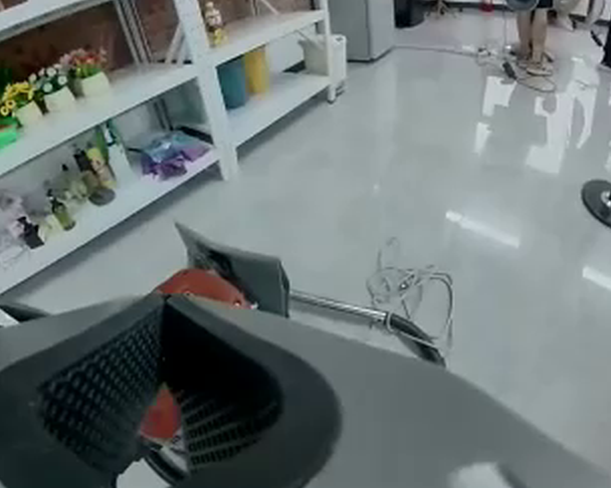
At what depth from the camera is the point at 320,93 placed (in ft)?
6.744

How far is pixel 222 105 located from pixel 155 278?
0.774m

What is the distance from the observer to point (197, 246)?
24.72 inches

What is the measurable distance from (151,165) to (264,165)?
22.25 inches

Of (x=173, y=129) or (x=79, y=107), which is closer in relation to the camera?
(x=79, y=107)

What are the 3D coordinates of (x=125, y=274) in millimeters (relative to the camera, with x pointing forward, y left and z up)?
(1027, 656, -144)

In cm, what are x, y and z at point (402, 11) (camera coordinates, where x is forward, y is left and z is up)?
(306.9, -135.4, 253.1)

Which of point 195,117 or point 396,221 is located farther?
point 195,117

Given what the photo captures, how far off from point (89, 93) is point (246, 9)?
1.435 metres

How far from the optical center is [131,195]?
42.32 inches

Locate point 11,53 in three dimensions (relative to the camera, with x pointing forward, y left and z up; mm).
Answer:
(720, 1245, 818)

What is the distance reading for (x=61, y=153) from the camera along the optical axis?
3.690 ft

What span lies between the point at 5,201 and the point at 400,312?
1.549 m

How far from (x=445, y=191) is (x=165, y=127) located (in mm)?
1473

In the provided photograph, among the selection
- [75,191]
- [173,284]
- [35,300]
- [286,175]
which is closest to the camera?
[173,284]

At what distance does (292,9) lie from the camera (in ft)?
6.912

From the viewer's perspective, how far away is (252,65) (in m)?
1.516

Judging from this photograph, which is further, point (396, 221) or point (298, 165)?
point (298, 165)

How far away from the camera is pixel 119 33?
3.611 feet

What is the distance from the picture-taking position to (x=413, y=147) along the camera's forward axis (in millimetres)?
1530

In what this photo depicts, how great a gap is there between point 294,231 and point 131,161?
0.846 m

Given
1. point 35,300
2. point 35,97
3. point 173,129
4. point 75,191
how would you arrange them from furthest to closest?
point 173,129, point 75,191, point 35,300, point 35,97

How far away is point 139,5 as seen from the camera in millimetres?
1120
